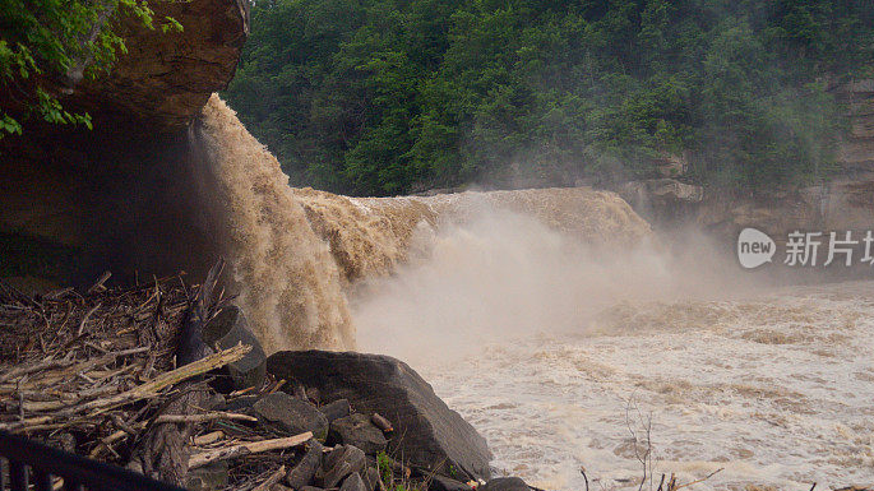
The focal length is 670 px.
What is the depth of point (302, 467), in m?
3.684
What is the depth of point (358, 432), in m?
4.262
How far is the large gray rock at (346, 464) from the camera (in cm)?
377.6
